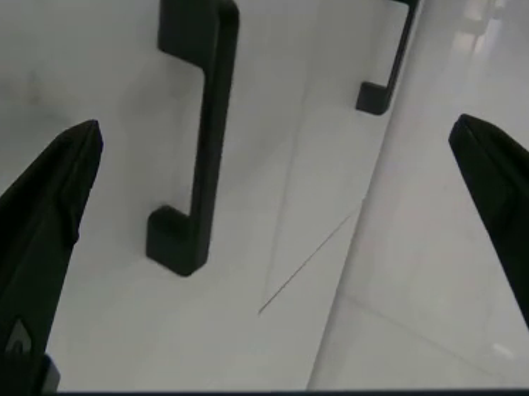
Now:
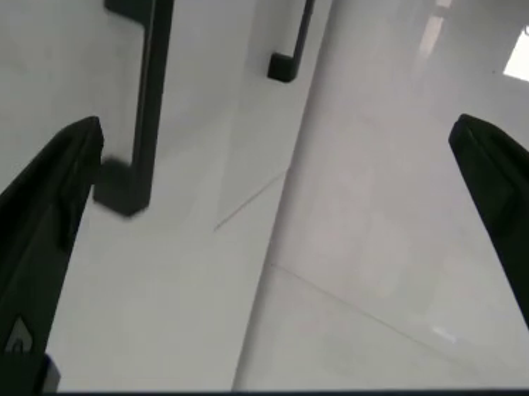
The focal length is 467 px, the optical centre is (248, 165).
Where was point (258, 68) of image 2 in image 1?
[345, 100]
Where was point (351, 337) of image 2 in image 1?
[422, 369]
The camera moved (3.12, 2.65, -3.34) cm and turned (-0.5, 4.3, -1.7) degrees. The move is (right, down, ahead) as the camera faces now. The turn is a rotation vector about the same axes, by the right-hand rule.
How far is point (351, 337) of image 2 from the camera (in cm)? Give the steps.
In image 1: (422, 369)
Lens distortion: small
Without the rotation = (422, 369) rotated by (0.5, -4.3, 1.7) degrees = (377, 364)
Disparity in y = 364 - 337 = 27 px
Pixels from centre = 364 - 165 = 199 px
Depth = (focal length * move down - pixels from centre * move ahead) / disparity = (467 * 2.65 - 199 * (-3.34)) / 27 = (1237.55 - (-664.66)) / 27 = 1902.21 / 27 = 70.5 cm
